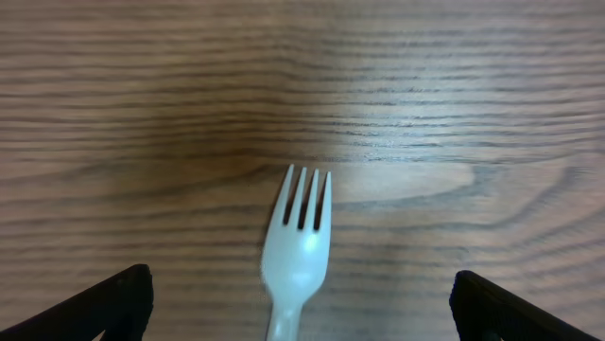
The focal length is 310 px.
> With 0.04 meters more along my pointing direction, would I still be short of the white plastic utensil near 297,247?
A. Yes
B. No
B
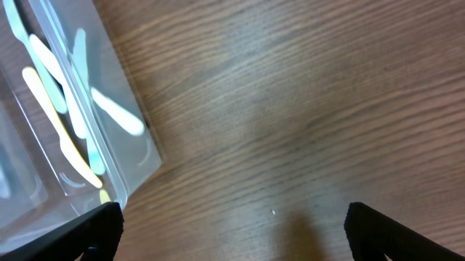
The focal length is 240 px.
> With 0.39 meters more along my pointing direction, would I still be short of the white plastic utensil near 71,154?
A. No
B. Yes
A
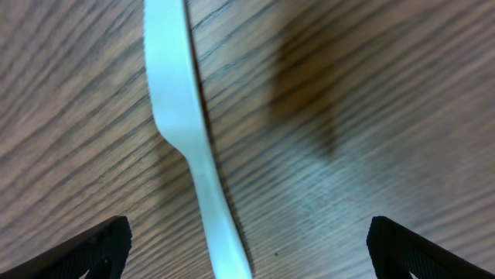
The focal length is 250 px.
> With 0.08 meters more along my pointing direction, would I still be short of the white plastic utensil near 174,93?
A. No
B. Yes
A
